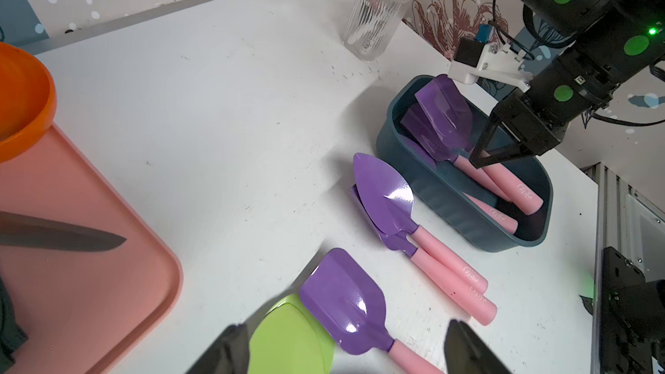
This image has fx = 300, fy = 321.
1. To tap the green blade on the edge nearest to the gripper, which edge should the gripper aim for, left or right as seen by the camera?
right
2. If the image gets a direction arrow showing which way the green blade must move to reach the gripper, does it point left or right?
right
